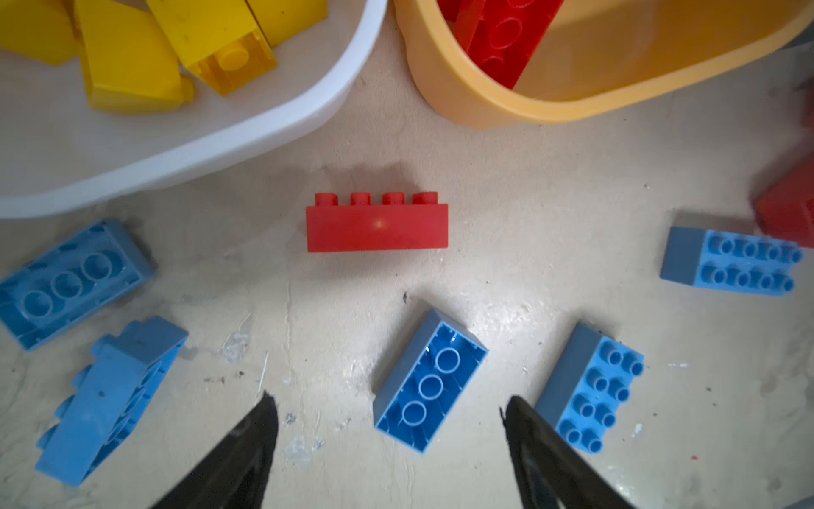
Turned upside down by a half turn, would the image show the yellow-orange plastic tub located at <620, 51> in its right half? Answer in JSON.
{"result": "no"}

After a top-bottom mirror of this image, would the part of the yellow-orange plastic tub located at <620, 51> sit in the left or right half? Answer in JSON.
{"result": "right"}

